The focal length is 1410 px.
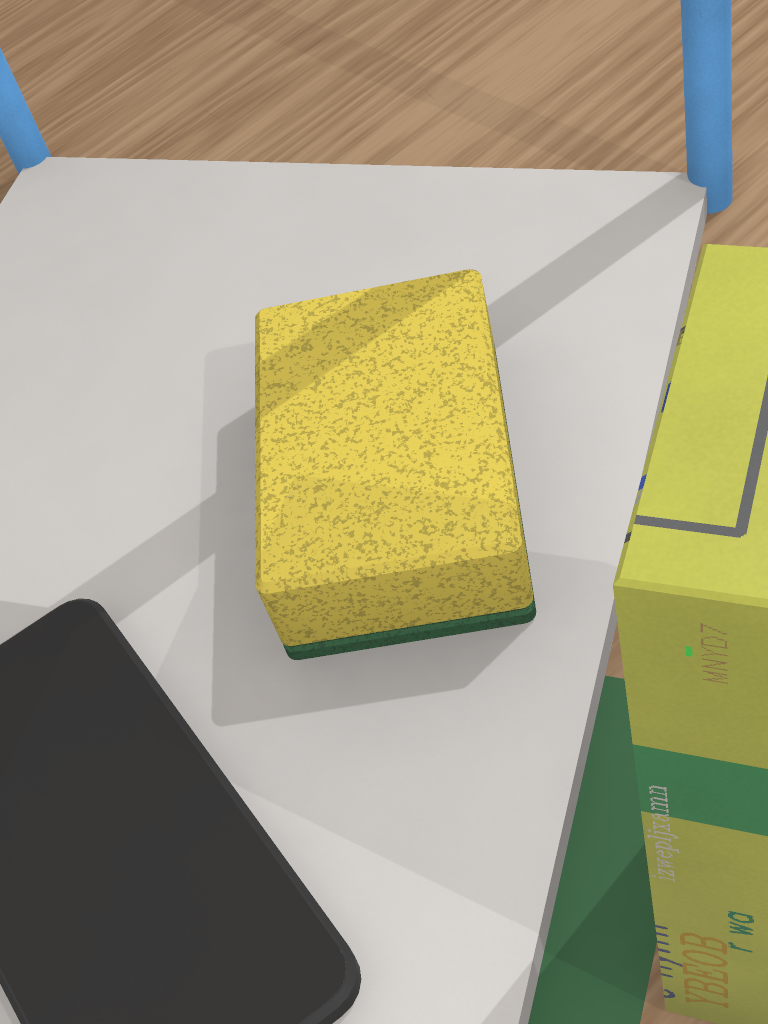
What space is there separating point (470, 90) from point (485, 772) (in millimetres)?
292

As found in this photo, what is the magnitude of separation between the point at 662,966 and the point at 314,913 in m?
0.079

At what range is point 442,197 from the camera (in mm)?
477

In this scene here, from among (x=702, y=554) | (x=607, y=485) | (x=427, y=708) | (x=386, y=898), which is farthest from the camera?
(x=607, y=485)

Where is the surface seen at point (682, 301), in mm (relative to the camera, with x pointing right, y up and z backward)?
(91, 64, -428)

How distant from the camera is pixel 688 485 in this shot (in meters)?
0.189

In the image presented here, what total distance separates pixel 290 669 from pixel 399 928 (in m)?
0.078

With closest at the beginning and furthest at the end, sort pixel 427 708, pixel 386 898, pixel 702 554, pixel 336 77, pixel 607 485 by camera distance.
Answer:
pixel 702 554
pixel 386 898
pixel 427 708
pixel 607 485
pixel 336 77

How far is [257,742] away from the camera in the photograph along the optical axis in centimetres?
35.9

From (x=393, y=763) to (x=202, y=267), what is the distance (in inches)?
8.14

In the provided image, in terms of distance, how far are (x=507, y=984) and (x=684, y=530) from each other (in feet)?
0.526

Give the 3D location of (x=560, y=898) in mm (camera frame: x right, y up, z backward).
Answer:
(41, -91, -329)

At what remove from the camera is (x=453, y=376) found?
14.85 inches

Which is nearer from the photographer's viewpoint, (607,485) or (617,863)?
(617,863)

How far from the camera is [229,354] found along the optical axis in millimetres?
450

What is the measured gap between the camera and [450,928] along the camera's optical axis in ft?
1.045

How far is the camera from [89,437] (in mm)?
440

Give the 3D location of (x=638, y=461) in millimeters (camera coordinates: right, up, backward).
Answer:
(71, 14, -391)

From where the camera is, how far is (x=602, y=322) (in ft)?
1.398

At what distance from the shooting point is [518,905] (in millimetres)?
319

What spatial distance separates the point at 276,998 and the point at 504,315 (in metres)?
0.220

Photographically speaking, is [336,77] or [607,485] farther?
[336,77]
